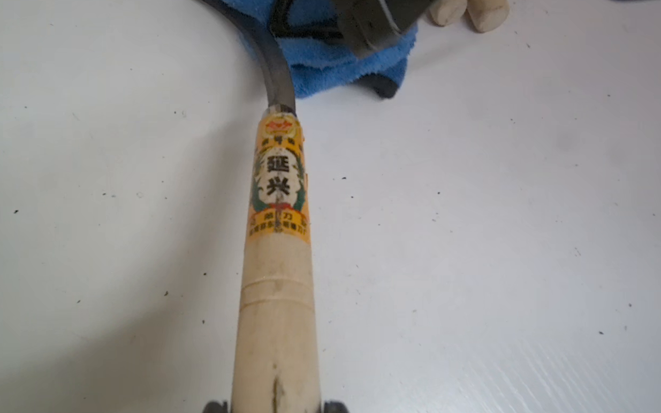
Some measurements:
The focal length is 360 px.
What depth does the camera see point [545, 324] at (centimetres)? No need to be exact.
About 21 cm.

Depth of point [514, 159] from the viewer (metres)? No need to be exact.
Roughly 0.26 m.

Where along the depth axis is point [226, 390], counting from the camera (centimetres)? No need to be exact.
It's about 15 cm away.

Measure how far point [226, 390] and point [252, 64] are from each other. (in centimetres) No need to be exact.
Roughly 18 cm in a straight line.

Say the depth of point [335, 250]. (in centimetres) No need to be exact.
It's 19 cm away.

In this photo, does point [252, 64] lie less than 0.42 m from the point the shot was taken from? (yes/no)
yes

